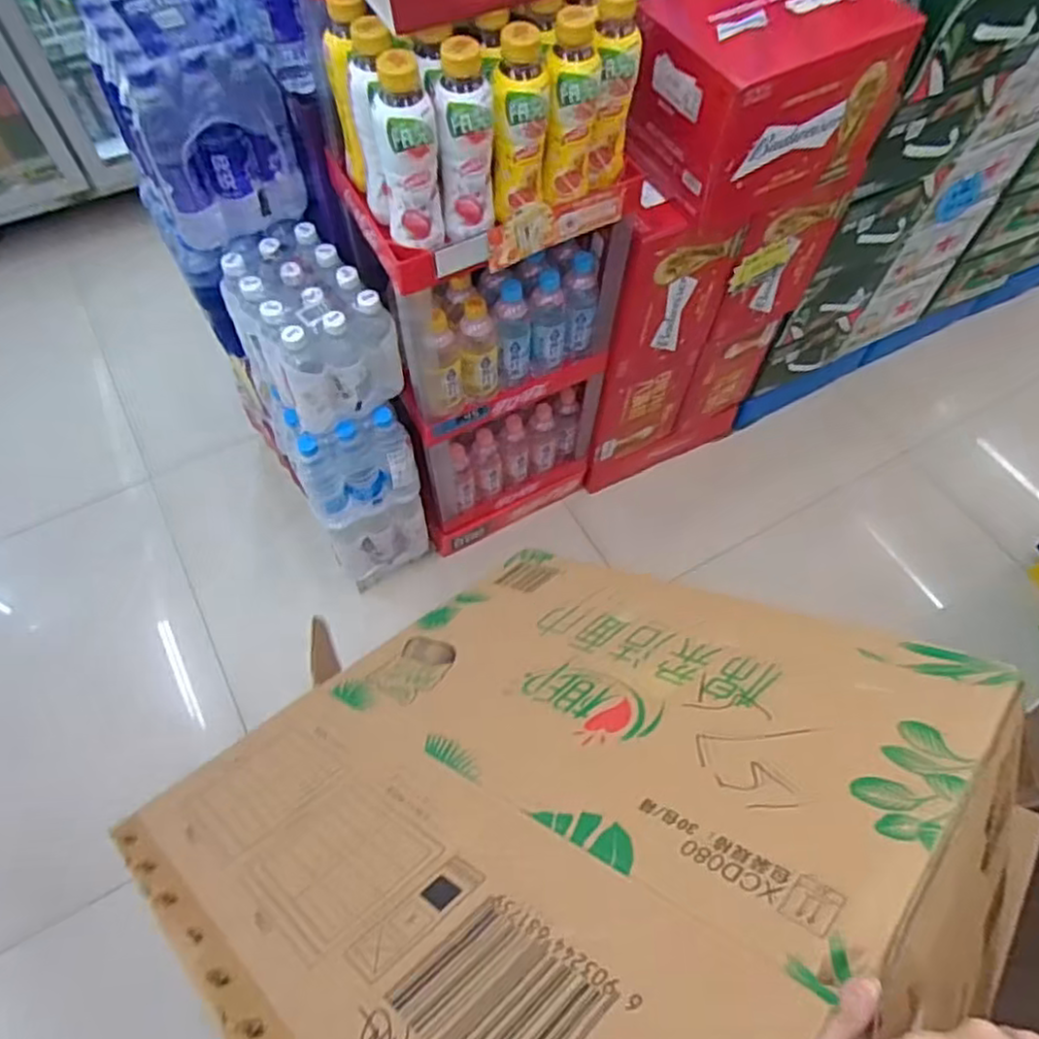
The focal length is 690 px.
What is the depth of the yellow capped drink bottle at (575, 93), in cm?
80.4
